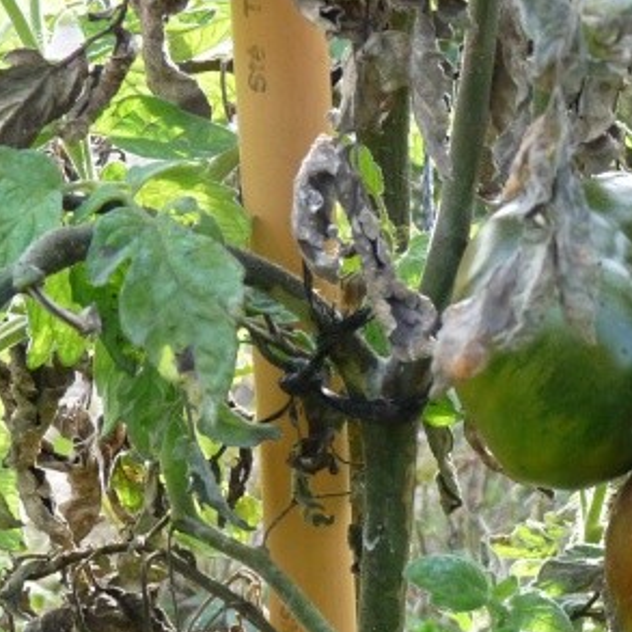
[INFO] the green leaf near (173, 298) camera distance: 0.759 m
